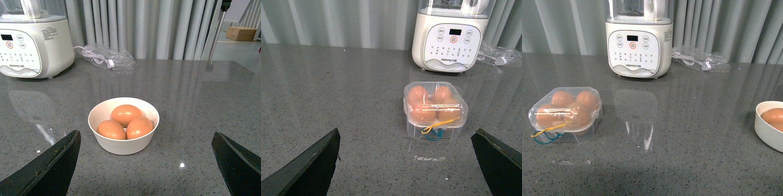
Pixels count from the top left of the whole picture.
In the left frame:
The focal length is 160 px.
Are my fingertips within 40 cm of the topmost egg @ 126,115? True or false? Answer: True.
